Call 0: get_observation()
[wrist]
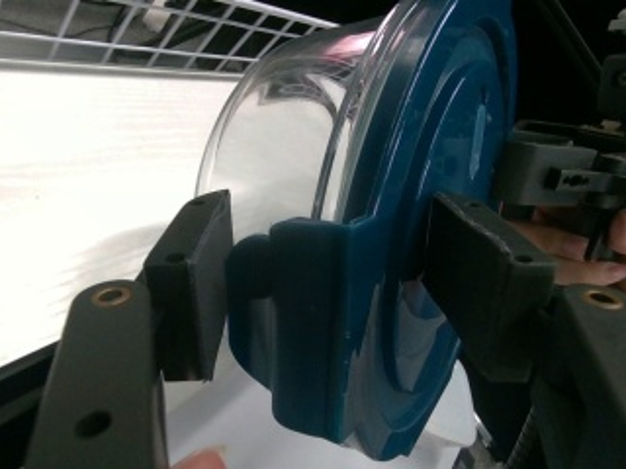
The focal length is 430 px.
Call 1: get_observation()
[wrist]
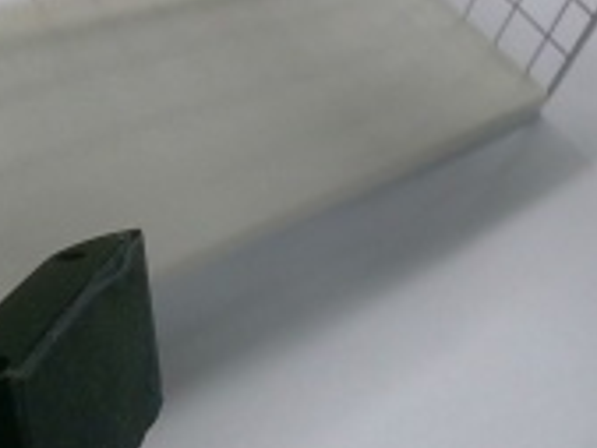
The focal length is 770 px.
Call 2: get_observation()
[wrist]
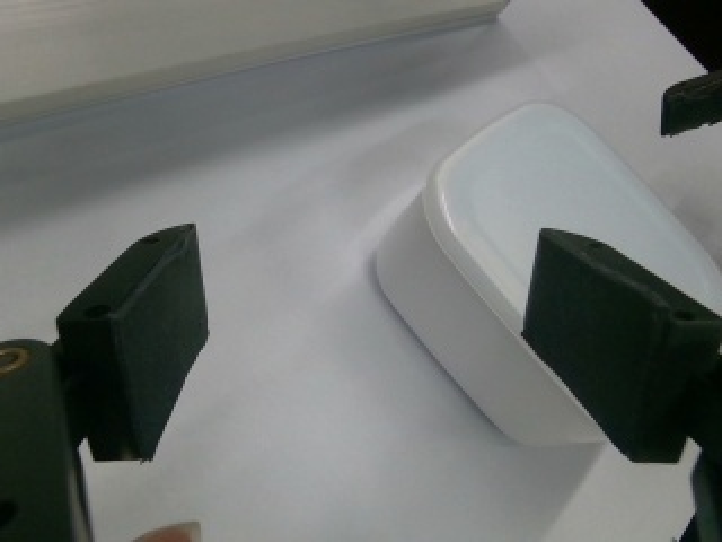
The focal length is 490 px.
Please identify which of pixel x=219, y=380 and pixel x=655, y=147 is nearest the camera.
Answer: pixel x=219, y=380
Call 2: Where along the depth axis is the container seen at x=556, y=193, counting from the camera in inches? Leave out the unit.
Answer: 7.9
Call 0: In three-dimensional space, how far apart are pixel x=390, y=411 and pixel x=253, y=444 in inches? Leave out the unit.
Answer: 11.7
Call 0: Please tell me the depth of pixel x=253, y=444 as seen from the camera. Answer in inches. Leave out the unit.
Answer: 15.1
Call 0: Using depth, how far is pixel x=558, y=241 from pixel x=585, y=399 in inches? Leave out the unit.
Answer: 7.5
